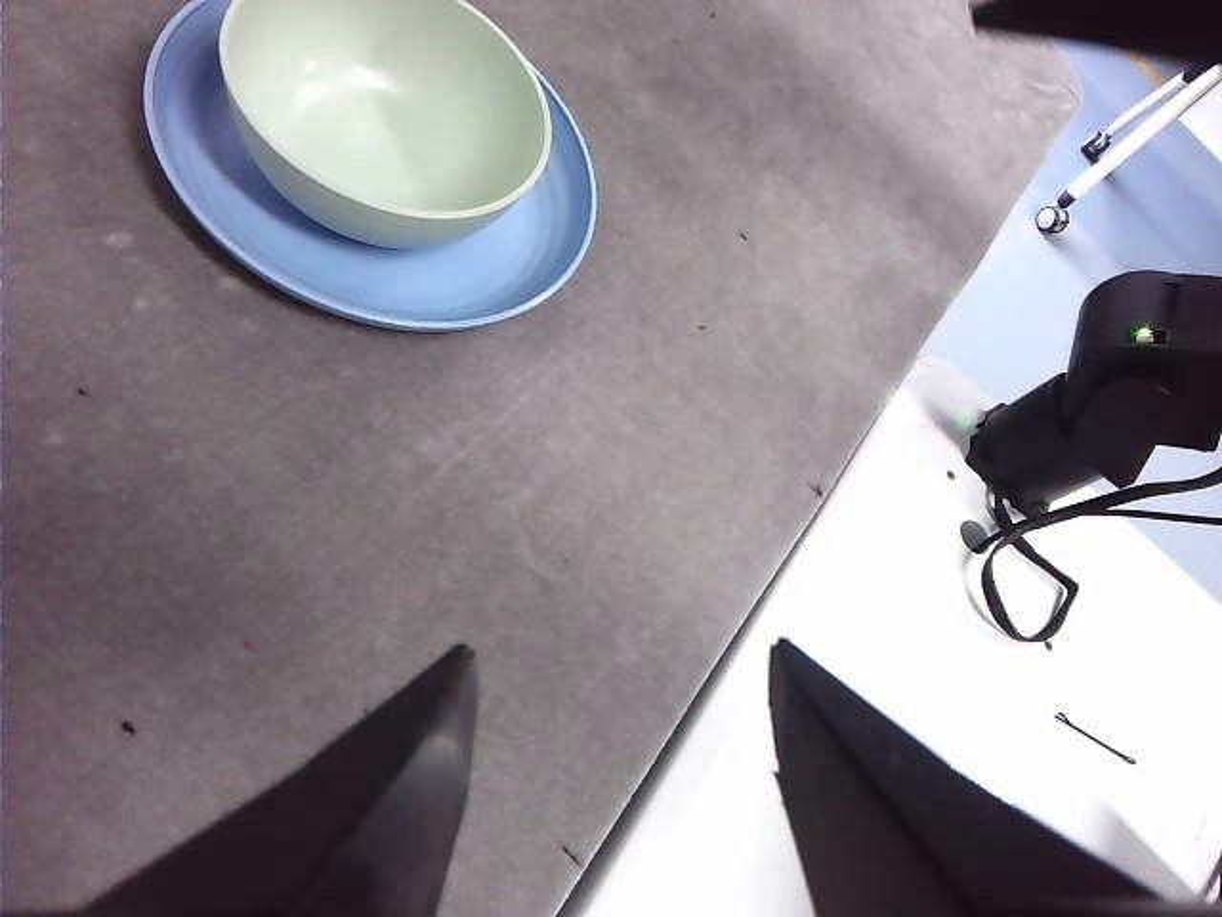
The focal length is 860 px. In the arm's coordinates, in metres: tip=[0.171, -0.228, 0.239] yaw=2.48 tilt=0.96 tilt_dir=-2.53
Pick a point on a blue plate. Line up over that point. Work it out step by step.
Blue plate: pixel (482, 277)
Spot straight below the gripper: (385, 854)
Error right in the picture ≈ 0.009 m
Error up in the picture ≈ 0.249 m
Picture right, in the arm's axes = (cos(yaw), sin(yaw)) = (cos(2.48), sin(2.48)) = (-0.789, 0.614)
Picture up, in the arm's axes = (-sin(yaw), cos(yaw)) = (-0.614, -0.789)
Move = error right · picture right + error up · picture up = 0.009 · (-0.789, 0.614) + 0.249 · (-0.614, -0.789) = (-0.160, -0.191) m
New position = tip + move = (0.171, -0.228) + (-0.160, -0.191) = (0.011, -0.419) m
Distance to move = √((-0.160)² + (-0.191)²) = 0.249 m
Lined up before moving (within 0.02 m)? 0.249 ≥ 0.02, so no
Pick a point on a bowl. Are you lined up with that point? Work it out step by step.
Bowl: pixel (392, 115)
Spot straight below the gripper: (385, 854)
Error right in the picture ≈ -0.044 m
Error up in the picture ≈ 0.330 m
Picture right, in the arm's axes = (cos(yaw), sin(yaw)) = (cos(2.48), sin(2.48)) = (-0.789, 0.614)
Picture up, in the arm's axes = (-sin(yaw), cos(yaw)) = (-0.614, -0.789)
Move = error right · picture right + error up · picture up = -0.044 · (-0.789, 0.614) + 0.330 · (-0.614, -0.789) = (-0.168, -0.287) m
New position = tip + move = (0.171, -0.228) + (-0.168, -0.287) = (0.003, -0.515) m
Distance to move = √((-0.168)² + (-0.287)²) = 0.333 m
Lined up (within 0.02 m)? 0.333 ≥ 0.02, so no
